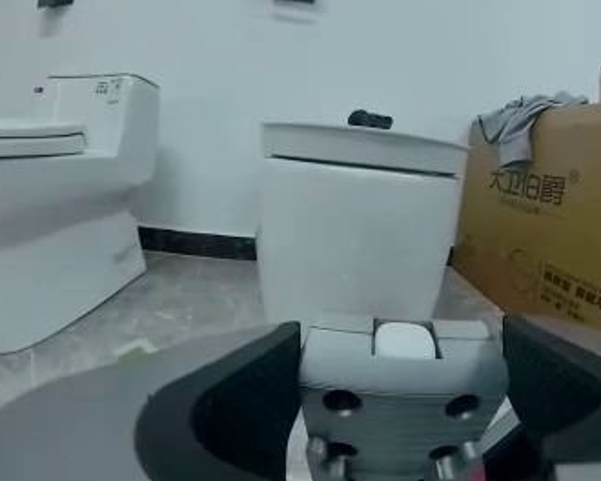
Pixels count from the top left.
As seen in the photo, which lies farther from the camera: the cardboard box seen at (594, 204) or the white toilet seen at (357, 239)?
the cardboard box
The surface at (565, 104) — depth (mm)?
452mm
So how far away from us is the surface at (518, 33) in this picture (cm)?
73.0cm
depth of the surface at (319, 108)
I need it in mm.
944mm
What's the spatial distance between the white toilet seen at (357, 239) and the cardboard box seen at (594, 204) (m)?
0.570m
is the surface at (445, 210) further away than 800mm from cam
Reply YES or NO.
NO
